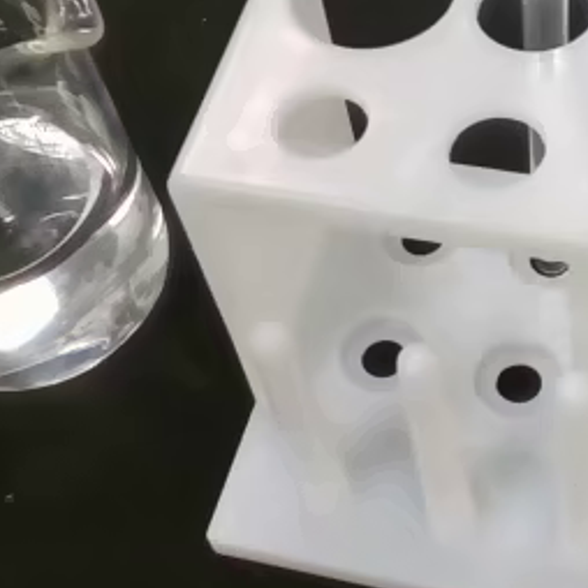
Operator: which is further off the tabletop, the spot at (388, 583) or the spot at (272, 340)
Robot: The spot at (272, 340)
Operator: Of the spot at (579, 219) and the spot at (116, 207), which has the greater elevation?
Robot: The spot at (579, 219)
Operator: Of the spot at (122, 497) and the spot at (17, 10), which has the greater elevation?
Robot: The spot at (17, 10)
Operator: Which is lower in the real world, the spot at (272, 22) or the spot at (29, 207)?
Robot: The spot at (29, 207)
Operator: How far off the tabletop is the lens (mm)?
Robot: 274 mm
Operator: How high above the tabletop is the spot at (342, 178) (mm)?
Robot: 88 mm
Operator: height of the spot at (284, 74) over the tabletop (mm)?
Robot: 89 mm
